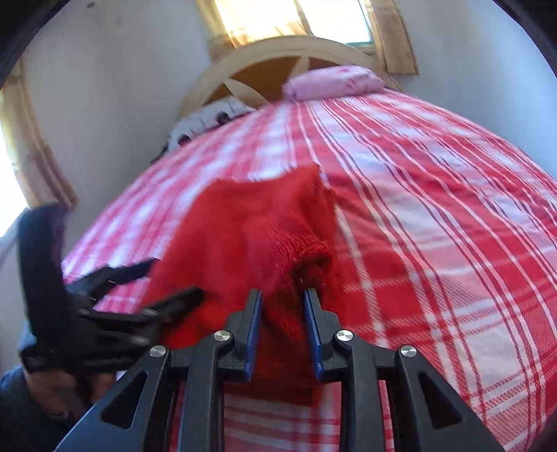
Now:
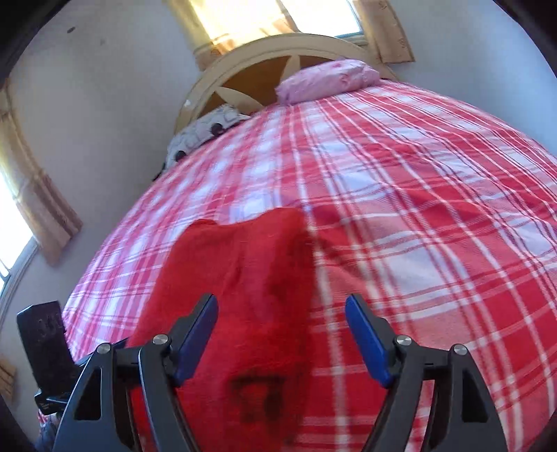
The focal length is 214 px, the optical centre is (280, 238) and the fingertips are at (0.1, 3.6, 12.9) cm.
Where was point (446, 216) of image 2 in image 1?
[439, 188]
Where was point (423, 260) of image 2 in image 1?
[422, 213]
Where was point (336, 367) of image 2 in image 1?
[365, 282]
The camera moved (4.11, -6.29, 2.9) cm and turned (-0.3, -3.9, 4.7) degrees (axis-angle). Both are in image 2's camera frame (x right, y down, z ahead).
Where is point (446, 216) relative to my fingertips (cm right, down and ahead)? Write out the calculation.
Same point in image 1: (439, 188)
Lens distortion: too large to triangulate
Depth by eye ≈ 17.9 cm
Right of the camera ≈ 18.0 cm
Down from the camera ≈ -2.5 cm
From the fingertips = (right, down, depth) − fingertips = (18.0, -2.5, 17.9) − (0.1, 3.6, 12.9) = (17.9, -6.1, 5.0) cm
Is that point where the fingertips would close? no
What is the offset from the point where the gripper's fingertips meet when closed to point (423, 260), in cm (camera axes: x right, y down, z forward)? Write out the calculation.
Same point in image 1: (422, 213)
Lens distortion: too large to triangulate
Depth by eye ≈ 15.9 cm
Right of the camera ≈ 12.7 cm
Down from the camera ≈ 2.0 cm
From the fingertips = (right, down, depth) − fingertips = (12.7, 2.0, 15.9) − (0.1, 3.6, 12.9) = (12.6, -1.6, 3.0) cm
Is that point where the fingertips would close? no
